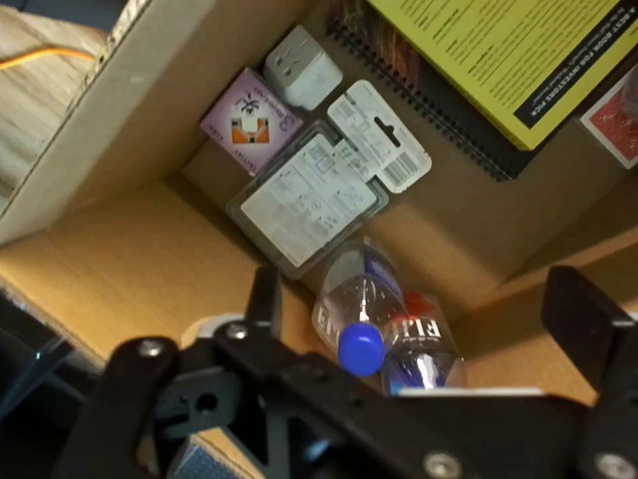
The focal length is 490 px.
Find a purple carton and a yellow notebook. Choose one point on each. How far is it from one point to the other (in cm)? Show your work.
Purple carton: pixel (250, 124), depth ≈ 39.4 cm
Yellow notebook: pixel (524, 52), depth ≈ 38.5 cm
Offset in the image plane ≈ 22.5 cm
Depth offset = 39.4 − 38.5 = 0.9 cm
Distance = √(offset in the image plane² + depth offset²) = √(22.5² + 0.9²) = 22.5 cm
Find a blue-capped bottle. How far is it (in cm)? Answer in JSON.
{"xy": [359, 300], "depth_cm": 34.5}
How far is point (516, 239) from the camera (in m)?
0.47
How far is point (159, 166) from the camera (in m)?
0.40
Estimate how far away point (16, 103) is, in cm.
129.9
